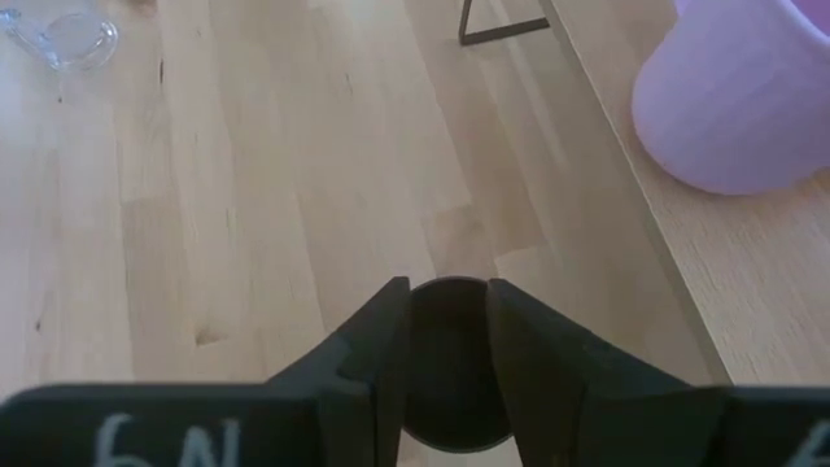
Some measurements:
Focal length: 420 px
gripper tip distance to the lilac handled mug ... 0.121 m
